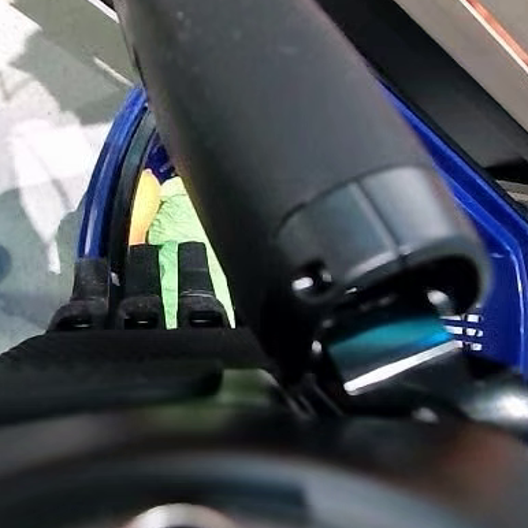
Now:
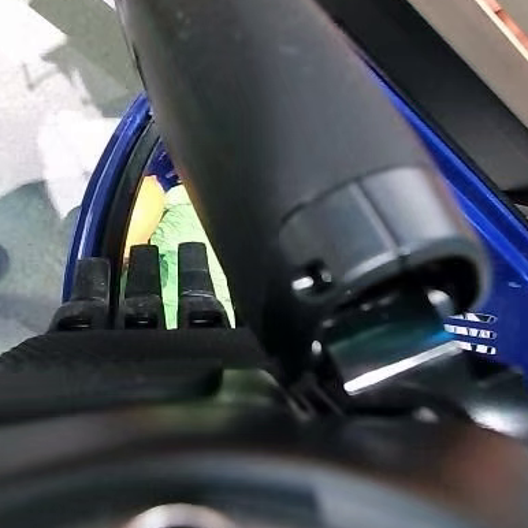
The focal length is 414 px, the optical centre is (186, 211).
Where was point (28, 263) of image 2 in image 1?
[30, 262]
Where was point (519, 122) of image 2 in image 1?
[493, 99]
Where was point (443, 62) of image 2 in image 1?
[419, 45]
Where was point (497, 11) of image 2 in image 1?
out of view
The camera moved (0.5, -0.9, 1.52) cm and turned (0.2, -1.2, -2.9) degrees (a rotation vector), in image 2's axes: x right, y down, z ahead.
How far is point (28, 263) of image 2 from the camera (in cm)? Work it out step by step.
Same point in image 1: (30, 262)
Lens distortion: small
With the camera's turn undone = (30, 262) rotated by (-0.2, 1.2, 2.9) degrees = (37, 255)
Disparity in x = 37 - 28 = 9 px, too small to triangulate
Depth ≈ 50.1 cm
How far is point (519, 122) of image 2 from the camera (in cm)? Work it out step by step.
Same point in image 1: (493, 99)
Lens distortion: small
With the camera's turn undone = (493, 99) rotated by (-0.2, 1.2, 2.9) degrees = (512, 115)
Disparity in x = 512 - 519 = -7 px, too small to triangulate
Depth ≈ 34.5 cm
